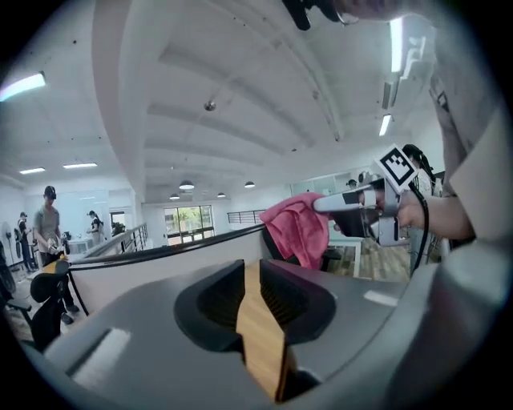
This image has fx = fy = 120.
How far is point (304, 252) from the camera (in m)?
0.207
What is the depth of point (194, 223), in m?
6.501
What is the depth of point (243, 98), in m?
2.153
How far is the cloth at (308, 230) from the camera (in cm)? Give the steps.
Physical size ≈ 10.5 cm
Endpoints: (277, 246), (327, 221)
Apparent size = √((327 − 277)² + (246 − 221)²) = 56 px
Distance from the camera = focal length × physical size ÷ apparent size = 120 × 10.5 ÷ 56 = 22.5 cm
